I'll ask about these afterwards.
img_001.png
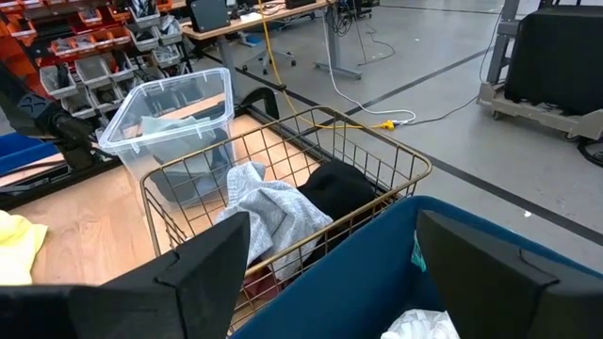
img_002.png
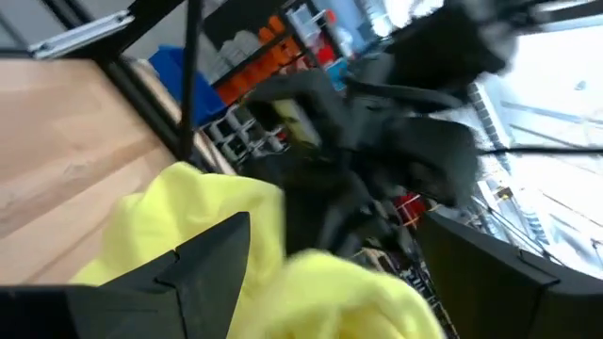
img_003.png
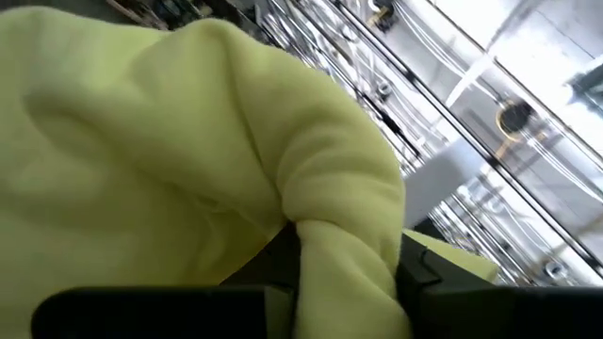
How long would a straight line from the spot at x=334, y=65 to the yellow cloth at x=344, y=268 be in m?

The Euclidean distance from the spot at x=334, y=65 to the yellow cloth at x=344, y=268 measures 4.66 m.

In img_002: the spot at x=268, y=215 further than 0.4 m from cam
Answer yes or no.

no

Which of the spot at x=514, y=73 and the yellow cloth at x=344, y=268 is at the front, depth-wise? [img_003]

Between the spot at x=514, y=73 and the yellow cloth at x=344, y=268, the one more in the foreground is the yellow cloth at x=344, y=268.

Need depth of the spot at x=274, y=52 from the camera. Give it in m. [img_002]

In camera coordinates, the spot at x=274, y=52 has a depth of 2.62 m.

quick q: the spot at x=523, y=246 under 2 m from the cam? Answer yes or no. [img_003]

no

